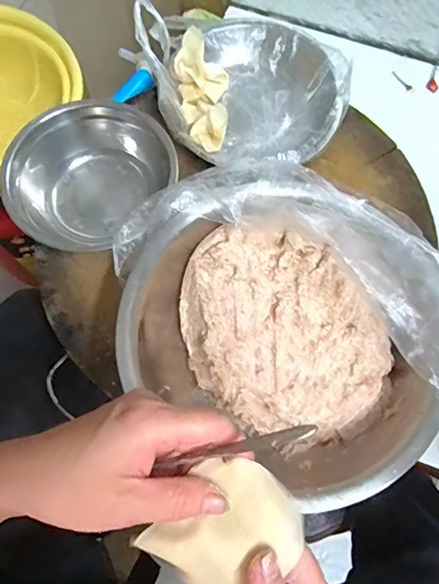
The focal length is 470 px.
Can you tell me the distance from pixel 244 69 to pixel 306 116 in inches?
3.76

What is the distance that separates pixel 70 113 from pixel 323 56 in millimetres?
279

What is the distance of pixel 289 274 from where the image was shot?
414mm

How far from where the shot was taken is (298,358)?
0.401 m

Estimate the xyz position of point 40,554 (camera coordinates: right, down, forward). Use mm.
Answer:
(-162, 238, 422)

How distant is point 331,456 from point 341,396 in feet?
0.171

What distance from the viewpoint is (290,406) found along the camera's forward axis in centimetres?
38.9

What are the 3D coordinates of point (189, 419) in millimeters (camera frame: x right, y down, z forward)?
(-16, 68, 249)

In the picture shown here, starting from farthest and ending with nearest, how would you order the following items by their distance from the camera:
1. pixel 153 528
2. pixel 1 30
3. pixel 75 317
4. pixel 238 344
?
pixel 1 30, pixel 75 317, pixel 238 344, pixel 153 528

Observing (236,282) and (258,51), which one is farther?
(258,51)

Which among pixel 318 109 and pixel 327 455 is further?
pixel 318 109

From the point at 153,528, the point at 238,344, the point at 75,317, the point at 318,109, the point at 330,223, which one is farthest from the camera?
the point at 318,109

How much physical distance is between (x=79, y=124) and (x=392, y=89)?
414 millimetres

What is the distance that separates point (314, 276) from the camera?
0.409 metres

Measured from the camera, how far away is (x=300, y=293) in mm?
405

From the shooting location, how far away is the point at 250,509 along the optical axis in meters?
0.260

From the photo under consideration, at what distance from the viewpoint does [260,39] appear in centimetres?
54.5

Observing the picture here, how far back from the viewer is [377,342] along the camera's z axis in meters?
0.406

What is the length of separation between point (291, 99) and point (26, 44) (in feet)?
1.679

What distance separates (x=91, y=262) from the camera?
1.598ft

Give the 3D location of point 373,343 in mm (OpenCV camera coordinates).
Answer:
(133, 45, 405)

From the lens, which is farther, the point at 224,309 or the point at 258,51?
the point at 258,51

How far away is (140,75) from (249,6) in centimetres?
20.9
